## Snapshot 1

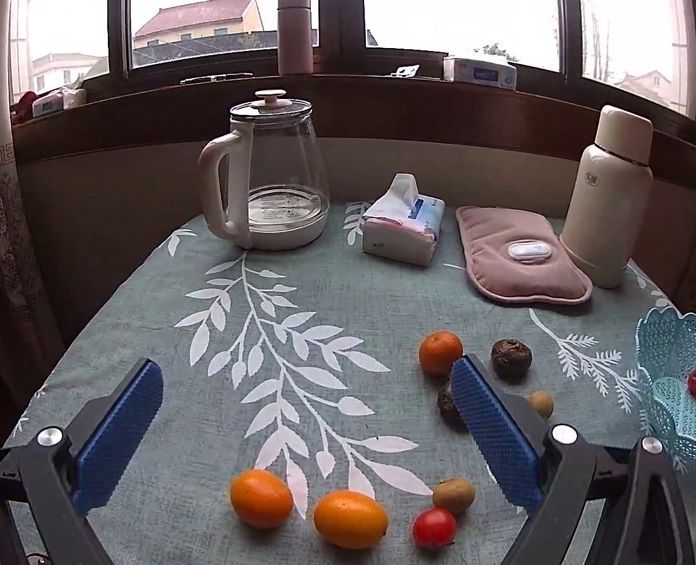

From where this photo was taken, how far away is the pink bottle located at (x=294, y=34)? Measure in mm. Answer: 520 mm
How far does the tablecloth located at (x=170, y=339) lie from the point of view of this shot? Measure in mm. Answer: 316 mm
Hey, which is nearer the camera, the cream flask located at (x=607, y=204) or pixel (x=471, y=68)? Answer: the cream flask located at (x=607, y=204)
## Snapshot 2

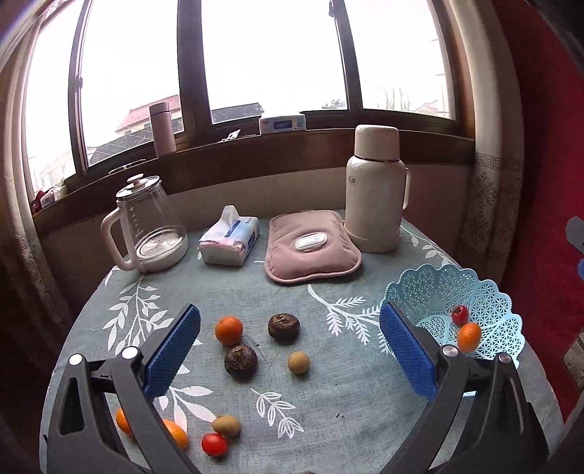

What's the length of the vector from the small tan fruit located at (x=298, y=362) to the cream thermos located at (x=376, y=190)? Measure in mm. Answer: 312 mm
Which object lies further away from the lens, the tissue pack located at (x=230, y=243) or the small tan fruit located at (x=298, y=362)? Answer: the tissue pack
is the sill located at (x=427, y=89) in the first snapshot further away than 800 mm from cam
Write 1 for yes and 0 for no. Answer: 0
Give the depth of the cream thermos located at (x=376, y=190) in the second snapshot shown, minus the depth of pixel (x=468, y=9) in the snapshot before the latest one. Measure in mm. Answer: -212 mm
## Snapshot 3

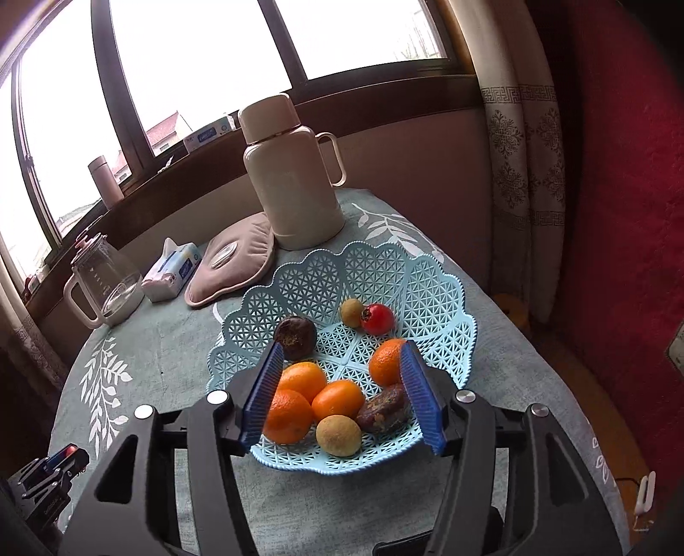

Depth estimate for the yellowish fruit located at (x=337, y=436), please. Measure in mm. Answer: 134 mm
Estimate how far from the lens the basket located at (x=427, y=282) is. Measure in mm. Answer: 223 mm
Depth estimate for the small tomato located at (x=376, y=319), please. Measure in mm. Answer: 229 mm
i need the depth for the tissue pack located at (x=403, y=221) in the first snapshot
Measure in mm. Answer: 453 mm
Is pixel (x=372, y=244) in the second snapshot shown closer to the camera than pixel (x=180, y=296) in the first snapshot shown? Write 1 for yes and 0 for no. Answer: 0
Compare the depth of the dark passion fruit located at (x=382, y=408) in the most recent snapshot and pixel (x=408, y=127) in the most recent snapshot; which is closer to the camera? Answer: the dark passion fruit located at (x=382, y=408) in the most recent snapshot
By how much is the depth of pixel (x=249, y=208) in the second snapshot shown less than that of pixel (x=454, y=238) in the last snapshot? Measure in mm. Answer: 195 mm
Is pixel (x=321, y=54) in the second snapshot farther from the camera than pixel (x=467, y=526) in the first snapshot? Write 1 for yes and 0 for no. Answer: 1
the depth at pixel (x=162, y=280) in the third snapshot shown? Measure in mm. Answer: 411 mm
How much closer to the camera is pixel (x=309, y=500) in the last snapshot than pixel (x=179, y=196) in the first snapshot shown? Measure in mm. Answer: 526 mm
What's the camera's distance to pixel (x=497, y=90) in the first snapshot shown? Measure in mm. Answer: 550 mm
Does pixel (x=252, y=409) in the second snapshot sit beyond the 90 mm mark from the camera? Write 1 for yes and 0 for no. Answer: 1
